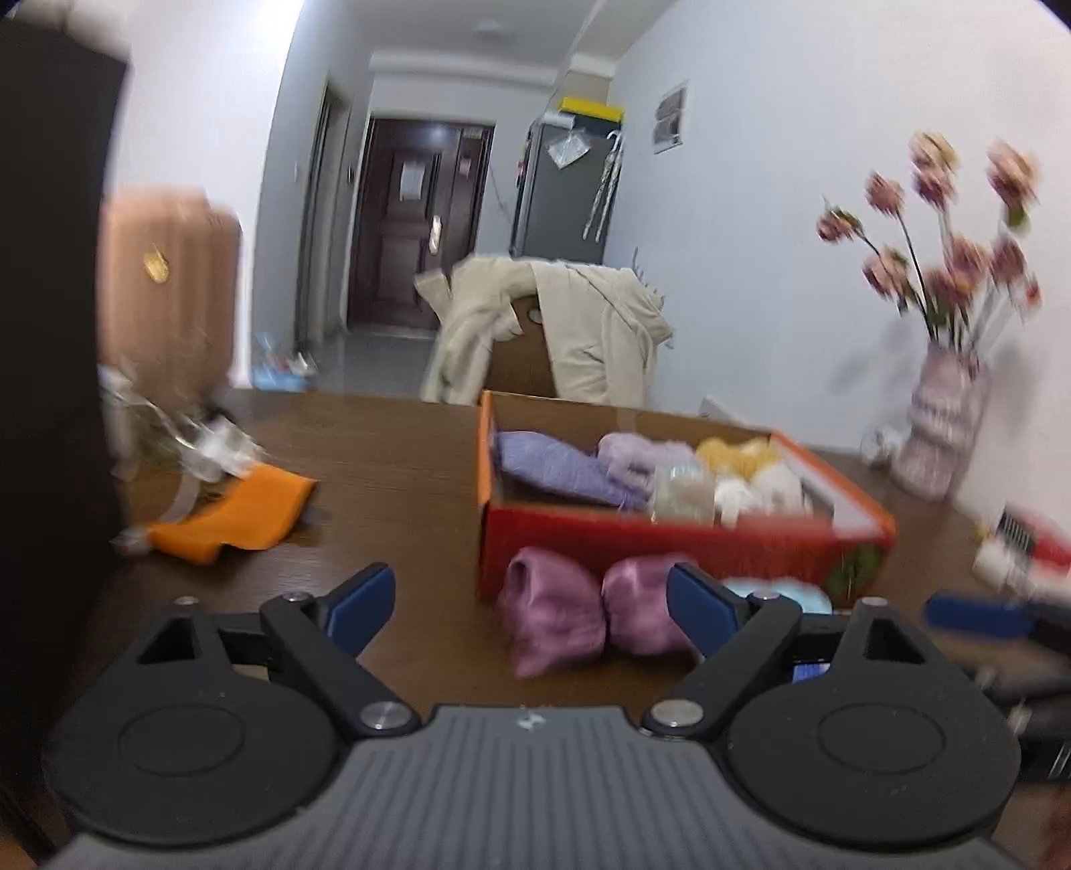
Imagine someone sliding the small red box near (838, 551) over to the purple plush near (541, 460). Right or left, in the image?
Answer: left
Relative to the pink satin pouch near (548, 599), is the small red box near (838, 551) on the left or the right in the image?
Answer: right
Is the gripper opening of 0.13 m too narrow to fit around the pink satin pouch? Return a boolean.
Answer: False
So to get the pink satin pouch to the purple plush, are we moving it closer to the camera or farther from the camera?
Answer: farther
Does the purple plush need to move down or up in the image so that it reaches the pink satin pouch?
Answer: down
